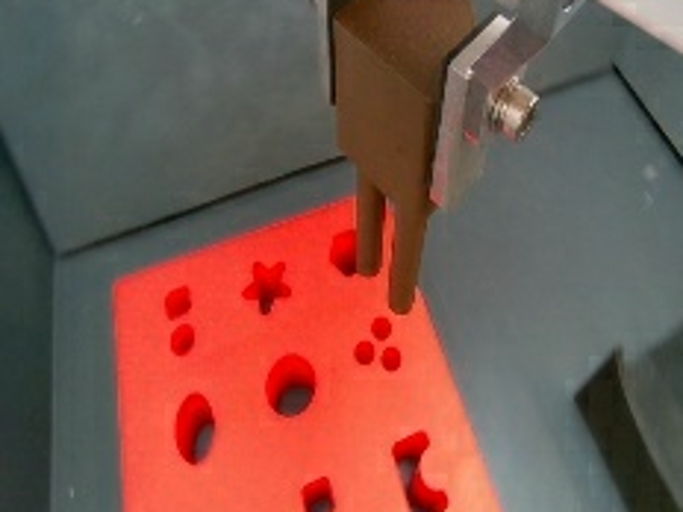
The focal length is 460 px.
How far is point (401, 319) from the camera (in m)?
0.358
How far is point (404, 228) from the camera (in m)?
0.152
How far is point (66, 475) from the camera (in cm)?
34.5
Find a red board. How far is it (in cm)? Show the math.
Location: (254, 442)
Edges: (119, 407), (454, 390)
Size in the image = √((454 - 119)² + (407 - 390)²) = 335 px
Actual size ≈ 23.7 cm
Depth = focal length × actual size / size in the image = 460 × 23.7 / 335 = 32.5 cm
